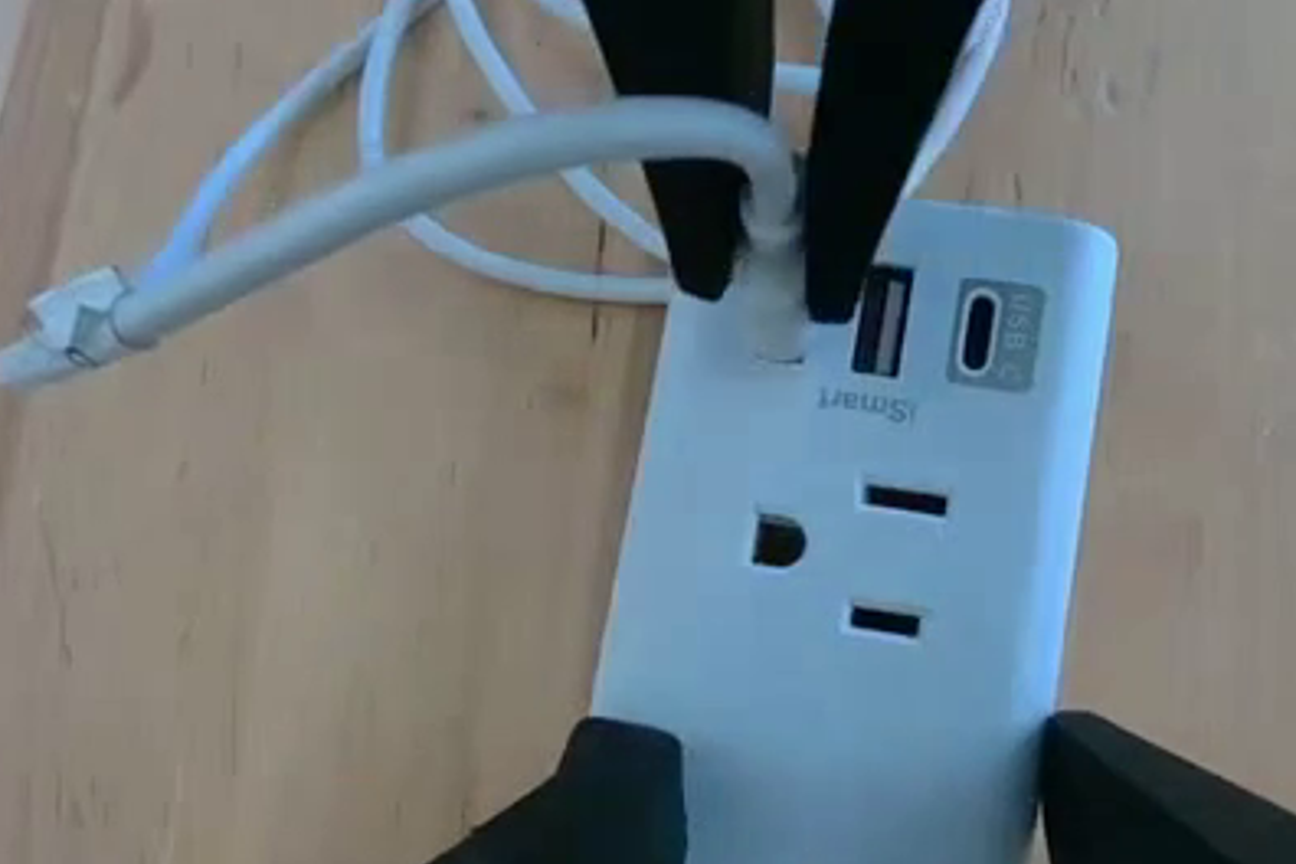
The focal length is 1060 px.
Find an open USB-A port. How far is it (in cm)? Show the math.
Position in the image: (882, 319)
Opposite edges: (875, 376), (890, 265)
Size in pixels = √((890 - 875)² + (376 - 265)²) = 112 px
True size ≈ 1.1 cm
Distance = focal length × true size / size in pixels = 1060 × 1.1 / 112 = 10.4 cm
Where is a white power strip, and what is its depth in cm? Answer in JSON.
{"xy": [849, 649], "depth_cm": 9.9}
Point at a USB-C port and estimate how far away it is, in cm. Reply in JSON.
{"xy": [996, 332], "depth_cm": 10.1}
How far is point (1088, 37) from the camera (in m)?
0.14
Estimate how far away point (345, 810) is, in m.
0.14
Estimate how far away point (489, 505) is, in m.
0.14
